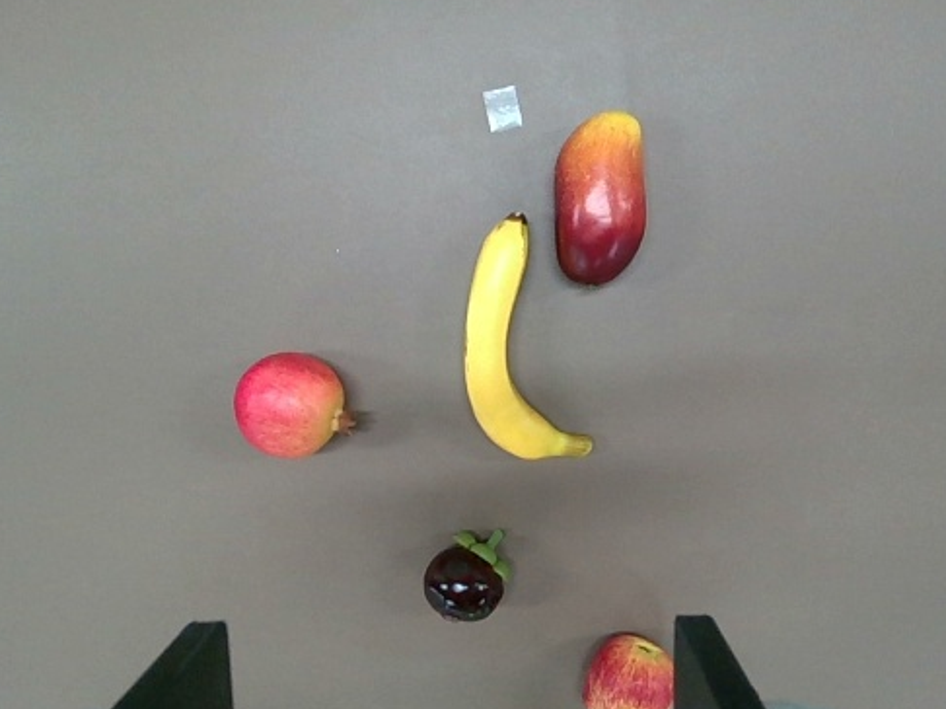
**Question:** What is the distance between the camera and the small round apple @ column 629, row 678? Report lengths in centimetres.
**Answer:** Estimated at 56.6 centimetres.

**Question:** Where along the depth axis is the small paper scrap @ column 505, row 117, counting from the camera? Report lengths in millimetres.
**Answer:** The camera is 556 millimetres from the small paper scrap @ column 505, row 117.

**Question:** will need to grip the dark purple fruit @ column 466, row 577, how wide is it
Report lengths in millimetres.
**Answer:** Maybe 64 millimetres.

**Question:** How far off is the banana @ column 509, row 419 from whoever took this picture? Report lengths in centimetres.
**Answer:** It's roughly 55.8 centimetres from the lens.

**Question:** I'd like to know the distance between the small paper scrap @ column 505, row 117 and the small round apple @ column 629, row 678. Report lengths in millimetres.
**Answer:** About 429 millimetres apart.

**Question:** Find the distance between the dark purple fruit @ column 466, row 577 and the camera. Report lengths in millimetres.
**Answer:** Its depth is about 562 millimetres.

